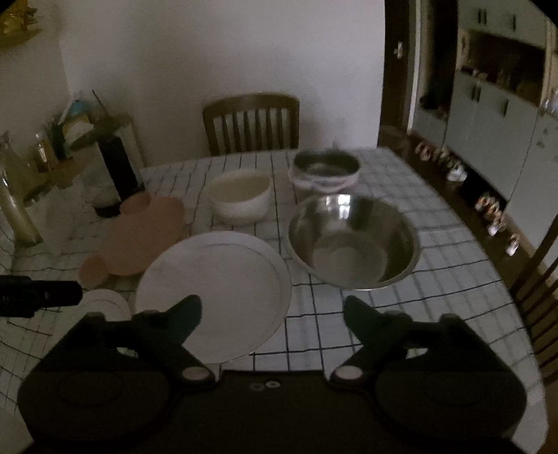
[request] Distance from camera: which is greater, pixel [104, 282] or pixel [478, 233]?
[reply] Pixel [478, 233]
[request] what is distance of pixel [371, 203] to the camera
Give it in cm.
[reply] Approximately 37.7 centimetres
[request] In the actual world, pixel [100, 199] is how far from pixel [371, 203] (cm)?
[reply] Approximately 53.3 centimetres
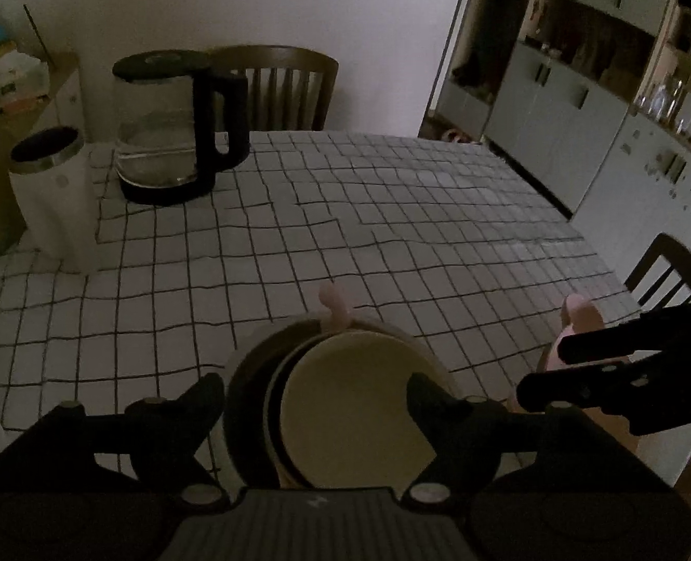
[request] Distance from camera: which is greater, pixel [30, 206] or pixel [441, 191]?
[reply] Pixel [441, 191]
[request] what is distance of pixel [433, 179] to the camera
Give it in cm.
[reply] Approximately 65.3 centimetres
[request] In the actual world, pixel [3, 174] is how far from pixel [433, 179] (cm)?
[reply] Approximately 64.6 centimetres
